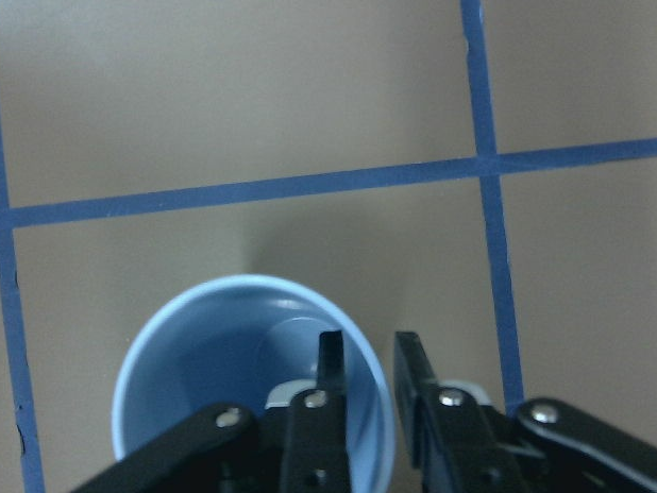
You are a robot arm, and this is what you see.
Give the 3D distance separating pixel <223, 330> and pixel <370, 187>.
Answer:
97 millimeters.
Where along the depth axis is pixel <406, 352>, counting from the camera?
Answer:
146 millimeters.
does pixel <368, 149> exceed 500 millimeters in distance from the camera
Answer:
No.
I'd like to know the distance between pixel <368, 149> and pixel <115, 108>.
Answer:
125 millimeters.
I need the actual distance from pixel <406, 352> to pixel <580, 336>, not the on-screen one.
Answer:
138 millimeters.
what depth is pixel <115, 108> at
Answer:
243 millimeters.
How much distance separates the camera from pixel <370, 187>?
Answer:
241 millimeters.
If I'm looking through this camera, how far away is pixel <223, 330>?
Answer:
203 millimeters.
